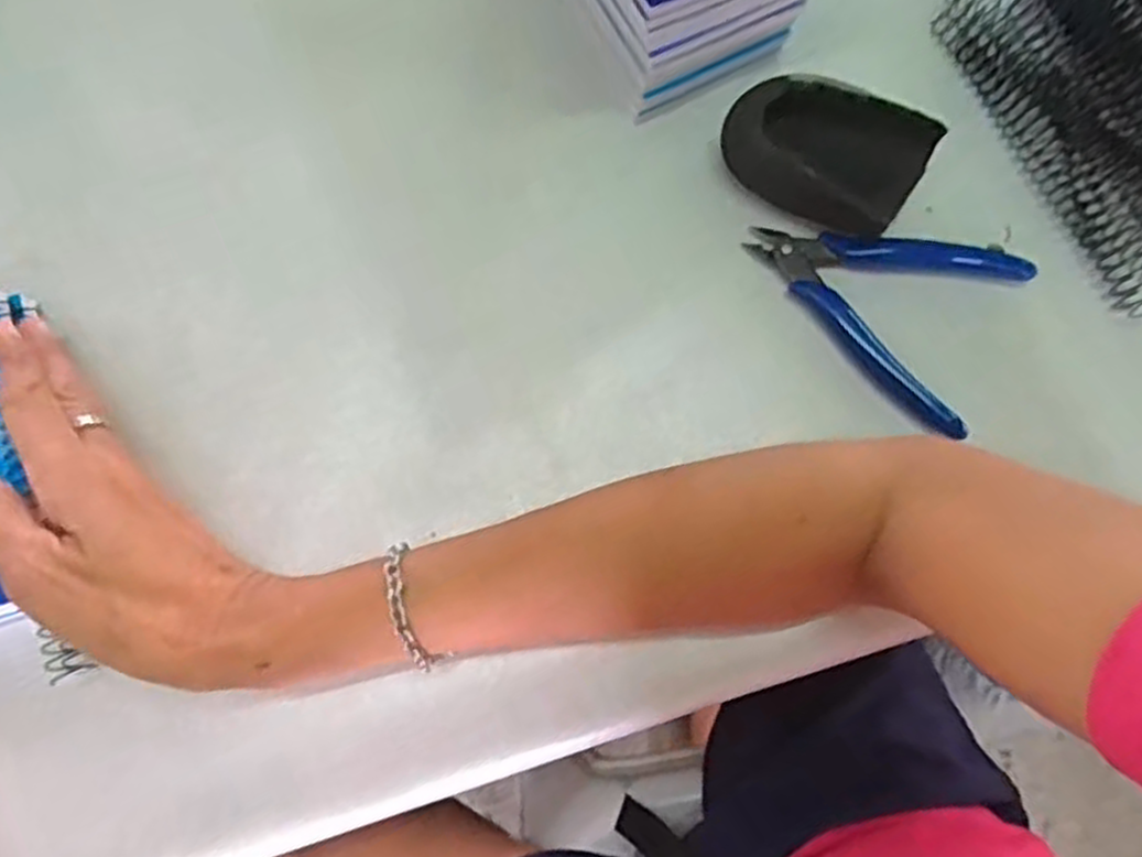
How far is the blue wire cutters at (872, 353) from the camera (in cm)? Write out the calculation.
Endpoints: (752, 227), (967, 435)
Physical size ≈ 13.3 cm
Size in the image = sqrt((967 - 752)^2 + (435 - 227)^2) = 299 px
Focal length ≈ 840 px
Depth = focal length * physical size / size in the image = 840 * 13.3 / 299 = 37.4 cm
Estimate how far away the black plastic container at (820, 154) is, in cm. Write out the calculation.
Endpoints: (729, 110), (915, 188)
Physical size ≈ 9.2 cm
Size in the image = sqrt((915 - 729)^2 + (188 - 110)^2) = 202 px
Depth = focal length * physical size / size in the image = 840 * 9.2 / 202 = 38.3 cm
